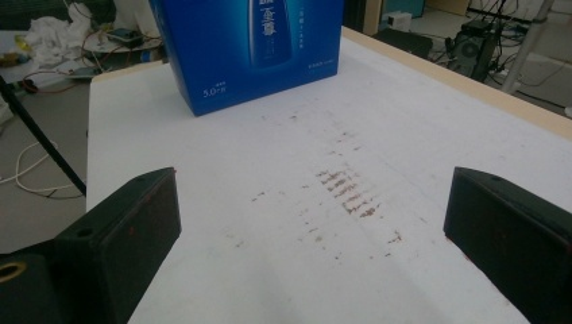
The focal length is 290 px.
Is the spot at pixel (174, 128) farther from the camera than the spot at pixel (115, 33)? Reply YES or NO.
NO
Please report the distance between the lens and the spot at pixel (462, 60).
It's roughly 1475mm from the lens.
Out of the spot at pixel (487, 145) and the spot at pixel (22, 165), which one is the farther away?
The spot at pixel (22, 165) is more distant.
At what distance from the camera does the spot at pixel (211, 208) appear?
That's 213mm.
